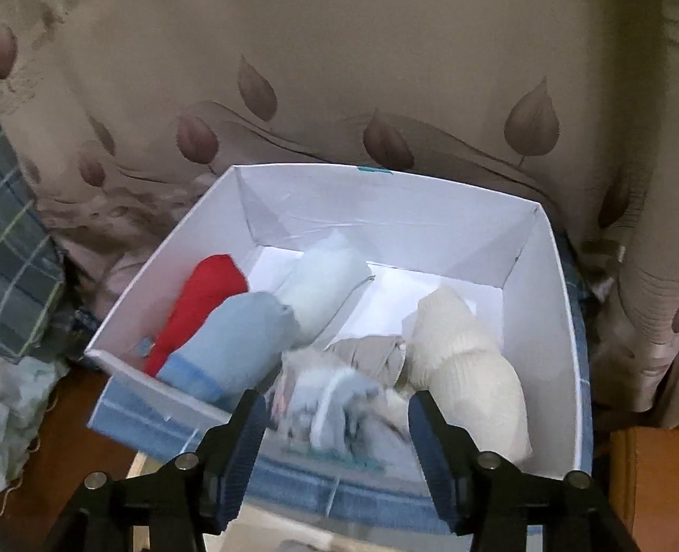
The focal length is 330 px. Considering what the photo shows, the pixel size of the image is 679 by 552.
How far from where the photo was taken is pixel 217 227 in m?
0.295

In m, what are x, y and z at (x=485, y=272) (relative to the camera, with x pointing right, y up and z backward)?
(0.147, 0.007, -0.308)

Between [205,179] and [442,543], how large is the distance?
54.2 centimetres

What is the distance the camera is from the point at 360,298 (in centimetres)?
31.8

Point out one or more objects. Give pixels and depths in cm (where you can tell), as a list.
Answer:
- leaf-print curtain [338, 59]: 25.7 cm
- white box [390, 208]: 29.3 cm
- pale floral underwear [333, 404]

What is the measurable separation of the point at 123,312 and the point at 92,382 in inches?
33.71

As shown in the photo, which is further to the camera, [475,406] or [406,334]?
[406,334]

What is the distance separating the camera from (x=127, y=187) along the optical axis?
0.478 meters

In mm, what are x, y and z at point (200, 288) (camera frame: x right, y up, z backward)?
(-107, -8, -236)

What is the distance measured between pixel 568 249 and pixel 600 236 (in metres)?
0.050

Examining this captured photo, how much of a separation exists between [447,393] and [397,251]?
17.9 centimetres

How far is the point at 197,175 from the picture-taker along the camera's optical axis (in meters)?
0.465

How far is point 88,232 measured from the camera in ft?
1.913

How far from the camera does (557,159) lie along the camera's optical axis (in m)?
0.253

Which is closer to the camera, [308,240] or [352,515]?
[352,515]

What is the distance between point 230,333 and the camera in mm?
187

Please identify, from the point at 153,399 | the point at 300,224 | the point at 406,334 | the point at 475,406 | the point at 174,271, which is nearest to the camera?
the point at 475,406

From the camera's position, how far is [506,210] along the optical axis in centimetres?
25.4
